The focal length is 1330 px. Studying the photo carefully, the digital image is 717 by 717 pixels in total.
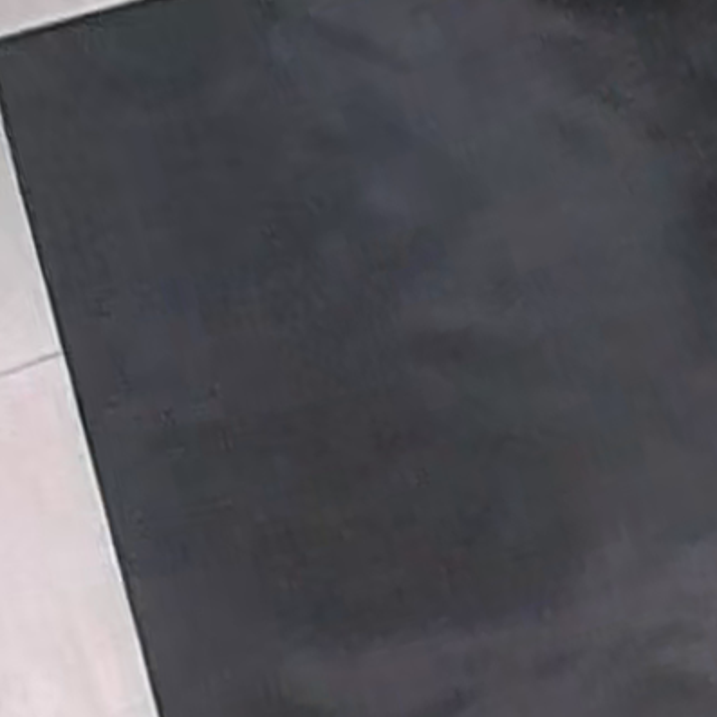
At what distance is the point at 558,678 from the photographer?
2.658ft

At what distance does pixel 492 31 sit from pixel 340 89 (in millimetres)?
169

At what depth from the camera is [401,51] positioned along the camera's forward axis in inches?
49.68

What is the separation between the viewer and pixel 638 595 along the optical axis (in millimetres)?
818

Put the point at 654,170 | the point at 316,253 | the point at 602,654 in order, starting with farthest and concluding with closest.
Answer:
the point at 316,253, the point at 654,170, the point at 602,654

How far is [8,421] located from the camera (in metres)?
0.90

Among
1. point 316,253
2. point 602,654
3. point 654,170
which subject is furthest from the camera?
point 316,253

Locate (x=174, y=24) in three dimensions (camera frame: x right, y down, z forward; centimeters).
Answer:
(-17.5, -32.3, 130.4)

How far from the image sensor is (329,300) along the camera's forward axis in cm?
130.5

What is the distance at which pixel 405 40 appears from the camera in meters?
1.25

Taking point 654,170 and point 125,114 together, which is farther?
point 125,114

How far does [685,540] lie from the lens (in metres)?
0.82

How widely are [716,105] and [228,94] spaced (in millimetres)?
515

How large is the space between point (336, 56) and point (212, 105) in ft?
0.45

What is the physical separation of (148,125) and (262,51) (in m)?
0.14

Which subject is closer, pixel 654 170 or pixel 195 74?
pixel 654 170

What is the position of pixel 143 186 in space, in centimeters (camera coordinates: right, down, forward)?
(-21.8, -17.7, 140.2)

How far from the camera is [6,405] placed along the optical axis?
2.954 feet

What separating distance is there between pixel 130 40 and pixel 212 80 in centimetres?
8.5

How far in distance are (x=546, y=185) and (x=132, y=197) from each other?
0.53 m

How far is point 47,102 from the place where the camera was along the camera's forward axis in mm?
1354

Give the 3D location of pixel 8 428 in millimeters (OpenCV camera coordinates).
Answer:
(-224, 45, 900)

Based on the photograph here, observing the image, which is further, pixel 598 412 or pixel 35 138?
pixel 35 138
